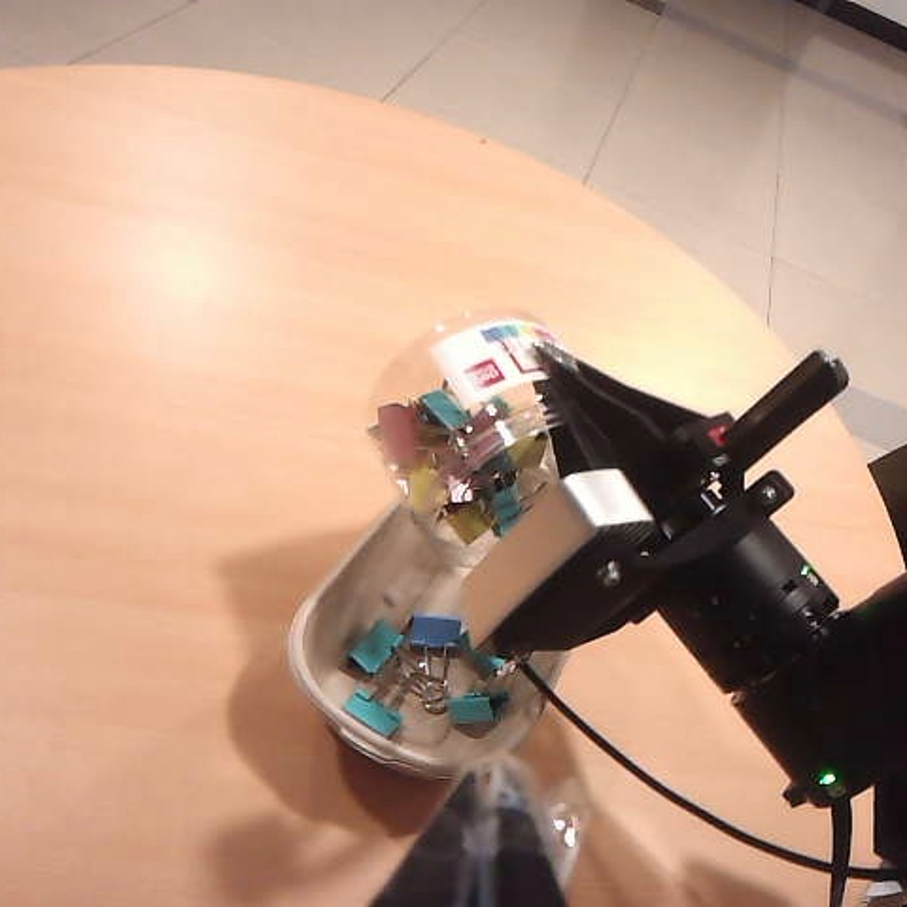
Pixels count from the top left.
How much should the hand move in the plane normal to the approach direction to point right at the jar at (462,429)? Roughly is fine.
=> 34 millimeters left and 75 millimeters down
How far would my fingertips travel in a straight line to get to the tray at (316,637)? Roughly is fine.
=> approximately 309 millimeters
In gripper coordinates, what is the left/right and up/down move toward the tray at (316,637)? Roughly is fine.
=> 104 millimeters left and 178 millimeters down
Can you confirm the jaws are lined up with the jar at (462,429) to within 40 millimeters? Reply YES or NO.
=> NO
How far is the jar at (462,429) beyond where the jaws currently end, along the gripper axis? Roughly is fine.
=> approximately 235 millimeters
